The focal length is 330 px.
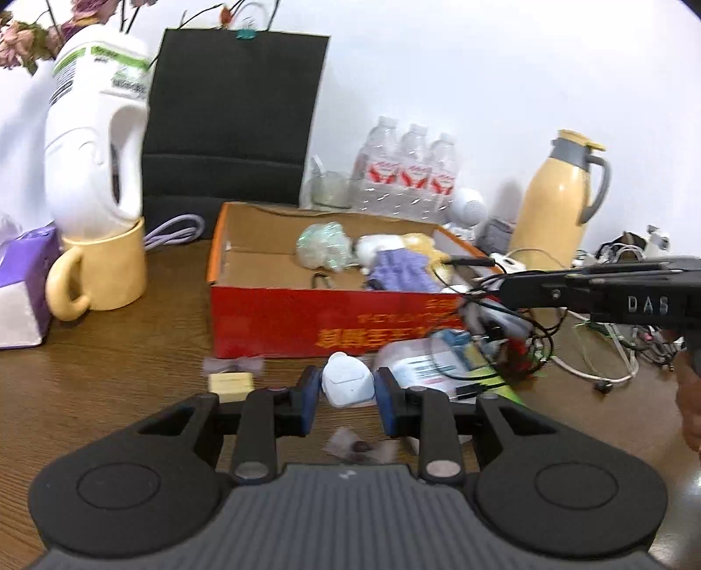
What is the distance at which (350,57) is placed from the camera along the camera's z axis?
0.464 m

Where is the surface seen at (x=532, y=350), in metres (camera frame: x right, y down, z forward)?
(0.189, 0.058, 0.299)

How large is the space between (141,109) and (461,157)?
580 millimetres

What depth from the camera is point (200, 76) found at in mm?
349

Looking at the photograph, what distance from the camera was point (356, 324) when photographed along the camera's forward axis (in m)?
0.271

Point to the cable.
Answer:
(479, 390)

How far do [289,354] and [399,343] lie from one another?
0.092 m

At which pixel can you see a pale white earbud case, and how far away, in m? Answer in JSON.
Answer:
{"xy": [348, 388], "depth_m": 0.148}

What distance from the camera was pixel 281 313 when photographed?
24.4 cm

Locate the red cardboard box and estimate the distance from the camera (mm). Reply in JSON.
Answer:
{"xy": [272, 316], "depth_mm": 243}

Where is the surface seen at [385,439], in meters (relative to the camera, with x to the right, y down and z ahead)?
(0.025, 0.103, 0.216)

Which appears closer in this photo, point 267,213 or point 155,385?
point 155,385

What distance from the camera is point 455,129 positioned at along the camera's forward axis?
0.573 meters

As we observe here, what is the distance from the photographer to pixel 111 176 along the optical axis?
0.222m

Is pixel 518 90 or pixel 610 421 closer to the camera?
pixel 610 421

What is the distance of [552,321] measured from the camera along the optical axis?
436 mm

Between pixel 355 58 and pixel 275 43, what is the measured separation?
175mm

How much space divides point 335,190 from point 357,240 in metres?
0.146

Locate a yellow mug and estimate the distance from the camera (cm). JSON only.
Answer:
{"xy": [105, 272], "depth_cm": 24.8}

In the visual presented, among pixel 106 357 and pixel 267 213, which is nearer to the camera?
pixel 106 357

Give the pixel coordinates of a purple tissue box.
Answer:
[26,281]

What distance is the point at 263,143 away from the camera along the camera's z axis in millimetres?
418

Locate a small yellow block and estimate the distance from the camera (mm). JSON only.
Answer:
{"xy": [230, 384], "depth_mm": 219}
